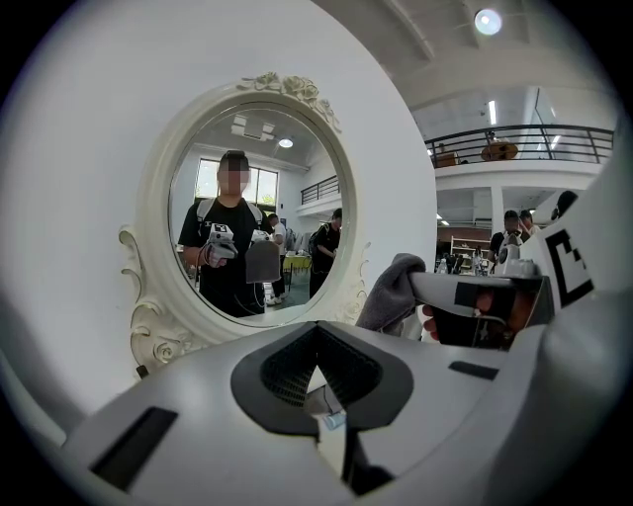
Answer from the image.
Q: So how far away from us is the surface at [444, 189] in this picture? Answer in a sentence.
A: The z-distance from the camera to the surface at [444, 189] is 242.6 centimeters.
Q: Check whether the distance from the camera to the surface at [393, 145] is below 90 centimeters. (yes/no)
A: Yes.
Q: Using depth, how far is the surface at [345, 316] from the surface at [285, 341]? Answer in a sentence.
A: The surface at [285, 341] lies at a distance from the surface at [345, 316] of about 42.1 centimeters.
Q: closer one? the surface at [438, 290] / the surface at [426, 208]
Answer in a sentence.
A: Of the surface at [438, 290] and the surface at [426, 208], the camera is closer to the surface at [438, 290].
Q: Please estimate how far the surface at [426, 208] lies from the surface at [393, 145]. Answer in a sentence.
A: Measured in 3D, the distance from the surface at [426, 208] to the surface at [393, 145] is 66.9 centimeters.
